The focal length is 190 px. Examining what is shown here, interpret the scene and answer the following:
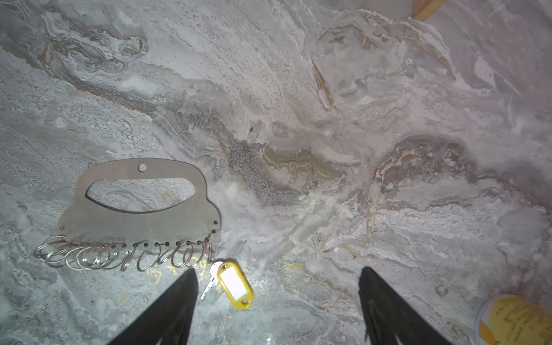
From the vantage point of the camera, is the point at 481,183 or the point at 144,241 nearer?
the point at 144,241

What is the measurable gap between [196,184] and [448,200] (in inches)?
10.75

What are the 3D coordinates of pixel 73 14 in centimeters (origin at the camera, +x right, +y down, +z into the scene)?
(-20.2, -14.2, 19.1)

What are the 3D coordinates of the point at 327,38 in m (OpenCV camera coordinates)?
(0.054, -0.131, 0.208)

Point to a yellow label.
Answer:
(514, 319)

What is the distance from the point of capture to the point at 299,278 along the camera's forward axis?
20.1 centimetres

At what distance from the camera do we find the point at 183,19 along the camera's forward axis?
198 millimetres

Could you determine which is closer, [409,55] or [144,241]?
[144,241]

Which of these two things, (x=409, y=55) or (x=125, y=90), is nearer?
(x=125, y=90)

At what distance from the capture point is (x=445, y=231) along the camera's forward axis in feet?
0.70

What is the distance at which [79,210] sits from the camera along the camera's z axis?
187mm

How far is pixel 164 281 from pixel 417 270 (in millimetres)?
265

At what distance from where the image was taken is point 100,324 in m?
0.19

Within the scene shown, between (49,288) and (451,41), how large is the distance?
0.48 meters

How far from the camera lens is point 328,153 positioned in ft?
0.68

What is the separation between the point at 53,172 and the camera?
0.615ft

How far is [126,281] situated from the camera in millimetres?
190

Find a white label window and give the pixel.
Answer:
(236, 283)

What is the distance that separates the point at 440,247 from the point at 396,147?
0.374ft
